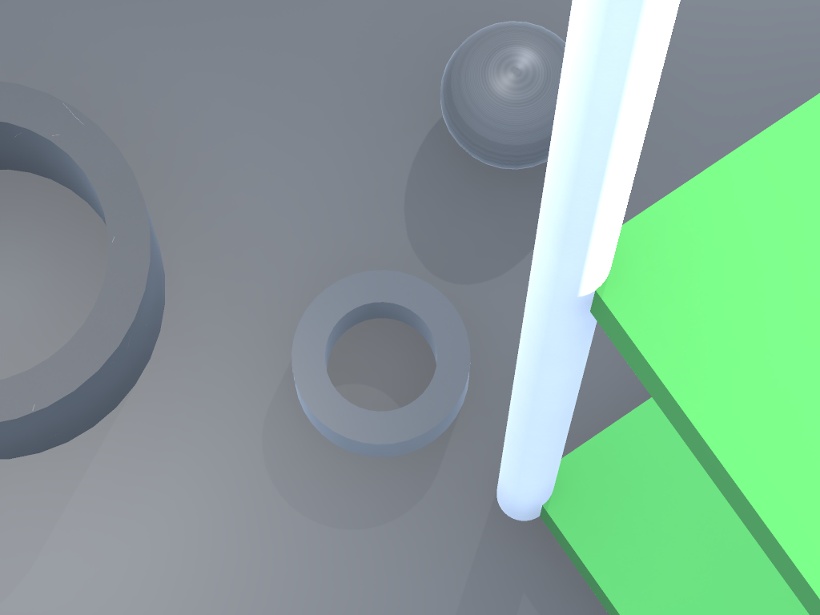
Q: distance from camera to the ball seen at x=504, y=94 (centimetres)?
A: About 80.2 cm.
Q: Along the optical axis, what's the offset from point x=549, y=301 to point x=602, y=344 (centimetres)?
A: About 25.4 cm.
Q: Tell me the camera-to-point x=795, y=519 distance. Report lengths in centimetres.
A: About 55.3 cm.
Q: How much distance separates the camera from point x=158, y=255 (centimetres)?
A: About 81.4 cm.
